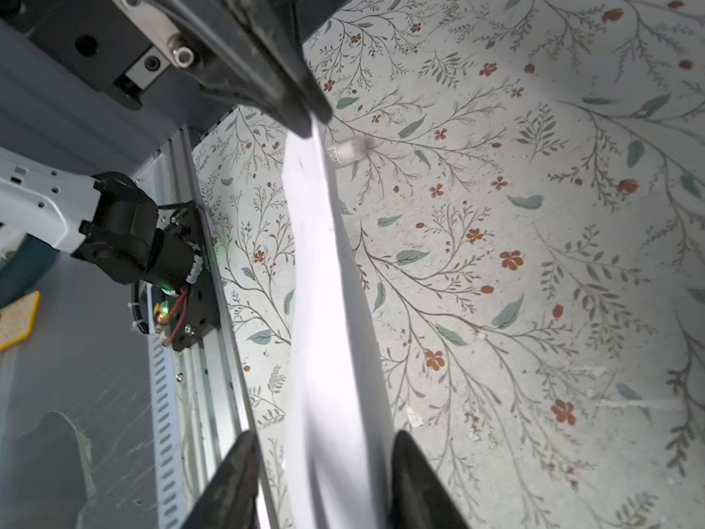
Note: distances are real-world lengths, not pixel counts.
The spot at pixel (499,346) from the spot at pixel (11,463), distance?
Approximately 68 centimetres.

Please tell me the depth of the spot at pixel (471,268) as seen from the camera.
Approximately 32 centimetres.

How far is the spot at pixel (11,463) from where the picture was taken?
Approximately 52 centimetres.

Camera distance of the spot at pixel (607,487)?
Approximately 24 centimetres.

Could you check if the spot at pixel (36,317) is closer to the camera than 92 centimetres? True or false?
True.

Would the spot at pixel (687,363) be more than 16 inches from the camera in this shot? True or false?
False.

